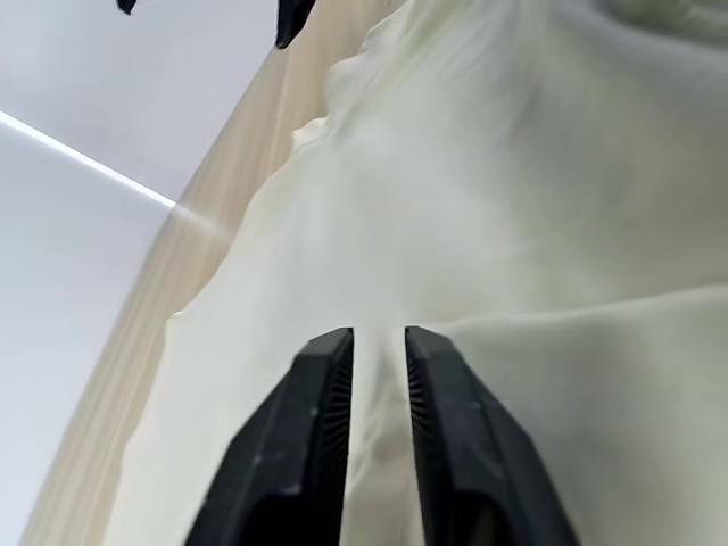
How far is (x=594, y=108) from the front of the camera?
105 mm

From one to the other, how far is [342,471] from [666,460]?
2.62 inches

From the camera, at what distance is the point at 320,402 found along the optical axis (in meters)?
0.065

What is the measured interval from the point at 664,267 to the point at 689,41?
64 millimetres

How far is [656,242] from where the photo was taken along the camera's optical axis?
0.267 feet

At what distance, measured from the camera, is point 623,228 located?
8.9 cm

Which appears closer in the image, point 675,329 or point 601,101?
point 675,329

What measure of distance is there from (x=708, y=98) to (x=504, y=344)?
0.077 metres

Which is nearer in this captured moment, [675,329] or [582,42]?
[675,329]

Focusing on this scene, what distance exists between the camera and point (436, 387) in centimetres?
6.7

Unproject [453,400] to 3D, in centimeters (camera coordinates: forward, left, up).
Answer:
(6.4, -1.6, -2.0)

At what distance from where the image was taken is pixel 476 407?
0.204ft

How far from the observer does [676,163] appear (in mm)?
83

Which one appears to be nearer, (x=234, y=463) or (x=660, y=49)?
(x=234, y=463)

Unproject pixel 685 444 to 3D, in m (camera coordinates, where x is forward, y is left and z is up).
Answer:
(0.066, -0.061, -0.029)

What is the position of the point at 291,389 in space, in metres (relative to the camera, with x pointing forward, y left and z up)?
(0.068, 0.015, -0.019)

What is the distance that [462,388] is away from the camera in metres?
0.066

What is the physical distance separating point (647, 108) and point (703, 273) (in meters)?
0.049

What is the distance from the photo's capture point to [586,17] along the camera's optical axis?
0.371 ft

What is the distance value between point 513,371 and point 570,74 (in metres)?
0.101
